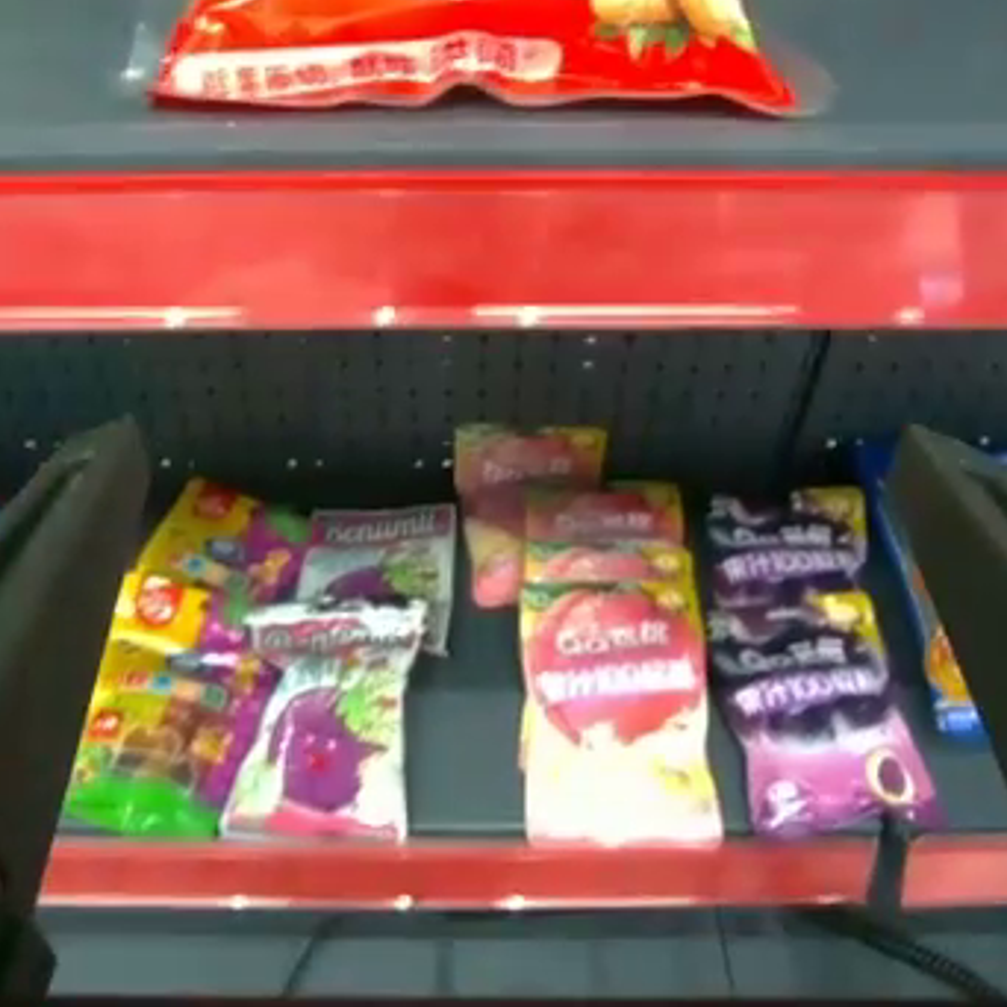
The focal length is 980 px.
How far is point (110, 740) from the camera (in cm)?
56.1
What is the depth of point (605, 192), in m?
0.243
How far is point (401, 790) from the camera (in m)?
0.552
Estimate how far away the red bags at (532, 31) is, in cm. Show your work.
Real size ~ 15.8 cm
Endpoints: (176, 25), (759, 35)
Size in the image = sqrt((759 - 176)**2 + (35 - 25)**2) = 583 px
Depth = focal length * real size / size in the image = 980 * 15.8 / 583 = 26.6 cm
